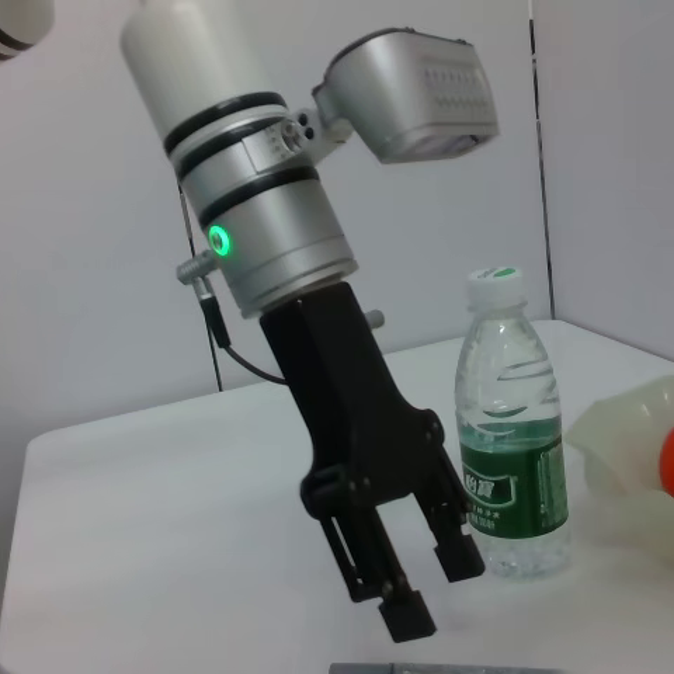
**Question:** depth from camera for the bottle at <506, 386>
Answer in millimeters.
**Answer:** 467 mm

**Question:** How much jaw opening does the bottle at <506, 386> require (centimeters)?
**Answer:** 5.6 cm

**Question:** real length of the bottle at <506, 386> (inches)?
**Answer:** 7.0 in

